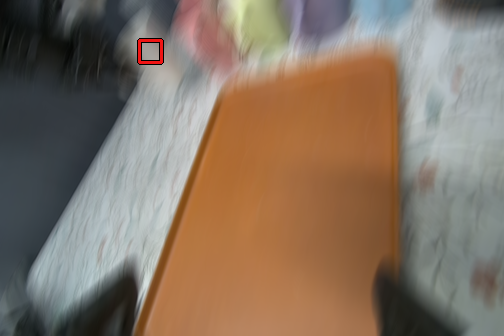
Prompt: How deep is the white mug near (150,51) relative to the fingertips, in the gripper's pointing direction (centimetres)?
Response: around 34.0 cm

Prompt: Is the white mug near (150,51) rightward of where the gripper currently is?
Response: no

